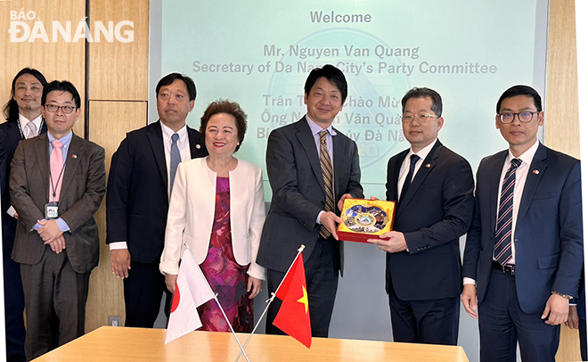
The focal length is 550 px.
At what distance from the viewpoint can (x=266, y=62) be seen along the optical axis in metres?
4.18

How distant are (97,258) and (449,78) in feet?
9.20

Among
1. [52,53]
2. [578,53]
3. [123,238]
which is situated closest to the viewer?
[578,53]

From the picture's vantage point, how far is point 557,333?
2.72 metres

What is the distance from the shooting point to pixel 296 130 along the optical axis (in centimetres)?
340

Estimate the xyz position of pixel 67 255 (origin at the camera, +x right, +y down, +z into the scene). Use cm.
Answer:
(-149, 49, 361)

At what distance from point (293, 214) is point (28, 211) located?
1731 mm

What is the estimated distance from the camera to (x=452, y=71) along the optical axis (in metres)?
4.01

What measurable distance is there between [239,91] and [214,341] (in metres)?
2.44

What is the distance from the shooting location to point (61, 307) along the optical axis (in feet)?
11.8

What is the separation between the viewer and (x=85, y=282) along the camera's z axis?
3.72 meters

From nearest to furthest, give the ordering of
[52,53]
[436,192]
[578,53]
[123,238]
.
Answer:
[578,53]
[436,192]
[123,238]
[52,53]

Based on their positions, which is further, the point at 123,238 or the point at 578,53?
the point at 123,238

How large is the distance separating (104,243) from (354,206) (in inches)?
89.3

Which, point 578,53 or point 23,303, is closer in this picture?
point 578,53

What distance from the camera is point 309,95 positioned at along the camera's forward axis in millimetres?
3443

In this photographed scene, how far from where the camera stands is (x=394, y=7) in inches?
161

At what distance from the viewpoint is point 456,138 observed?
13.3ft

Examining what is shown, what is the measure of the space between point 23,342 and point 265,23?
9.83 feet

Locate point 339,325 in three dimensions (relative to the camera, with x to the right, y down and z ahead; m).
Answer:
(0.35, 1.10, 4.16)

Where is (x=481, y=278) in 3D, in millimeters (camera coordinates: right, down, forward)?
(969, 504, 2838)

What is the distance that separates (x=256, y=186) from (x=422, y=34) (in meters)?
1.78
